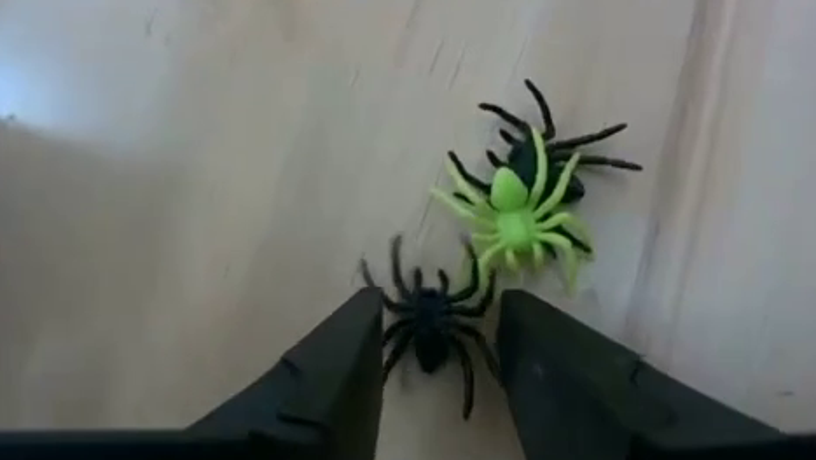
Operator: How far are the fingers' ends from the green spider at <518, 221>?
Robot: About 2.3 centimetres.
